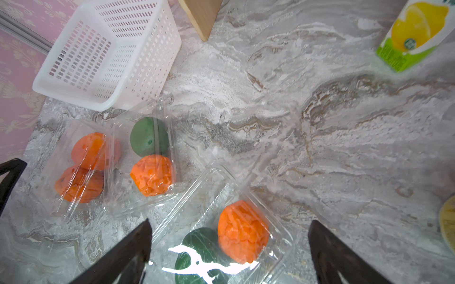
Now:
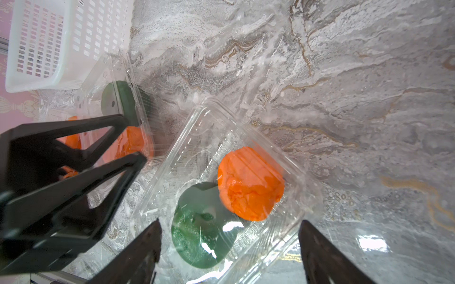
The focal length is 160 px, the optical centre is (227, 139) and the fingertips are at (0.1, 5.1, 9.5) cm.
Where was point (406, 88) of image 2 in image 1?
[373, 198]
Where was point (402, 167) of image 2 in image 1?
[367, 257]
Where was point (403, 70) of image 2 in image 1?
[372, 185]
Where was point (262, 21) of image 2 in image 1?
[280, 113]
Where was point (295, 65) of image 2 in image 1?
[300, 154]
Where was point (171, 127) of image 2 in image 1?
[187, 168]
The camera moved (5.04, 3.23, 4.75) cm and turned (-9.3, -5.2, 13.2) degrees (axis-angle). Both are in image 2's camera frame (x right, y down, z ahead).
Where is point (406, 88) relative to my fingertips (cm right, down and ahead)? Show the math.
In image 1: (373, 198)
Lens distortion: small, but non-square pixels can throw off triangulation
Depth by eye ≈ 13.1 cm
Right of the camera ≈ 14.7 cm
Down from the camera ≈ -3.9 cm
Offset = (right, down, depth) − fingertips = (14.7, -3.9, 13.1) − (0.1, 5.1, 9.5) = (14.6, -9.0, 3.6) cm
Between the fingers? no
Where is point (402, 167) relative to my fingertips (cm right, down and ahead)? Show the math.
In image 1: (367, 257)
Lens distortion: small, but non-square pixels can throw off triangulation
Depth by eye ≈ 12.9 cm
Right of the camera = (x − centre x) × depth / focal length = (402 − 227) × 12.9 / 160 = 14.1 cm
Down from the camera = (y − centre y) × depth / focal length = (167 − 139) × 12.9 / 160 = 2.3 cm
Offset = (right, down, depth) − fingertips = (14.1, 2.3, 12.9) − (0.1, 5.1, 9.5) = (14.0, -2.8, 3.4) cm
Between the fingers? no
